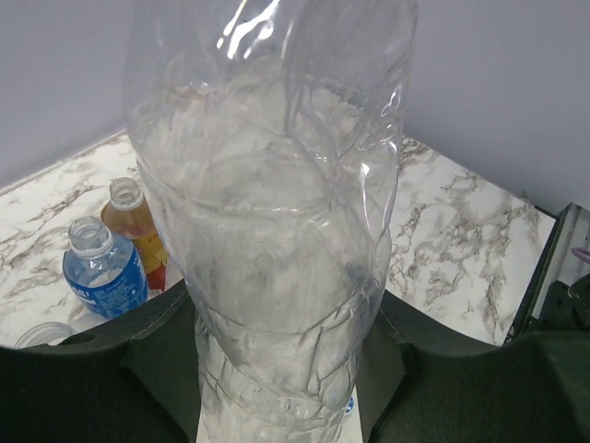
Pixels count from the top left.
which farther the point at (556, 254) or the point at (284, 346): the point at (556, 254)
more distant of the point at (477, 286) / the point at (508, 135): the point at (508, 135)
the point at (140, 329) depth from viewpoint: 8.1cm
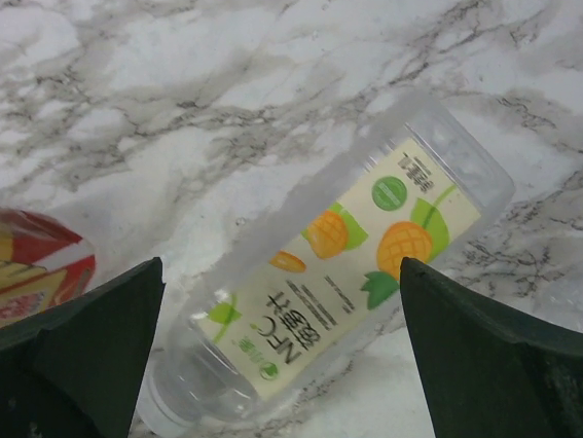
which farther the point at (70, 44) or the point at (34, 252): the point at (70, 44)
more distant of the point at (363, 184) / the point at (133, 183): the point at (133, 183)
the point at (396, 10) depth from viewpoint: 28.2cm
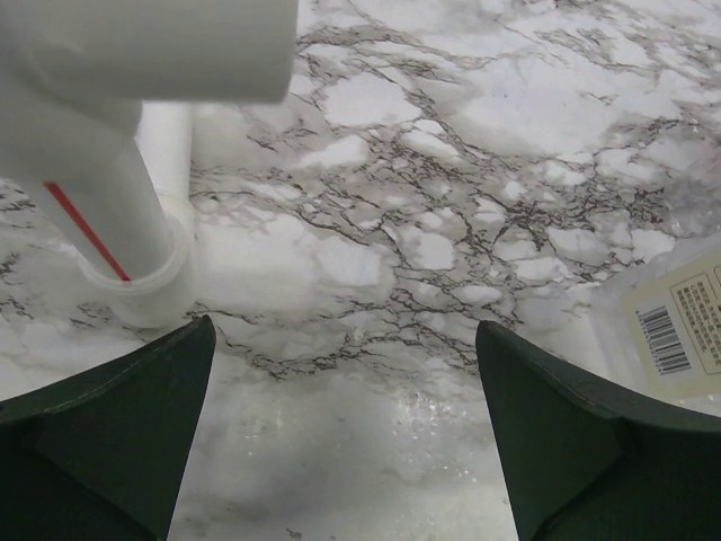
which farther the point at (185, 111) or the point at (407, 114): the point at (407, 114)
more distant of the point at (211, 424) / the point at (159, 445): the point at (211, 424)
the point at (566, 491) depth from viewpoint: 8.5cm
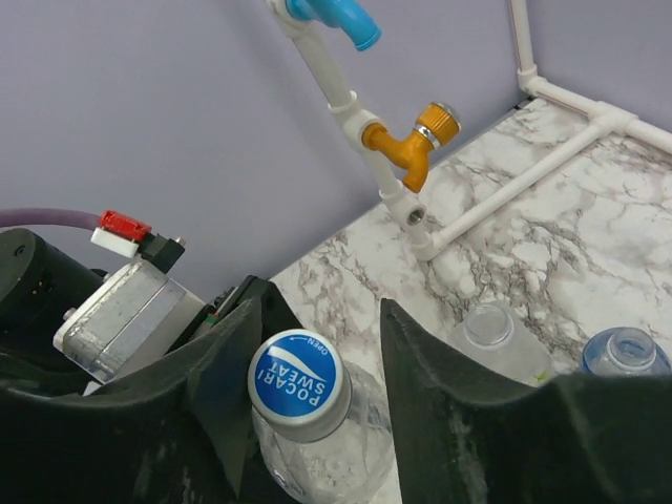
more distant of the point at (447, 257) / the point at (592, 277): the point at (447, 257)
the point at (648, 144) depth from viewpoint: 61.5cm
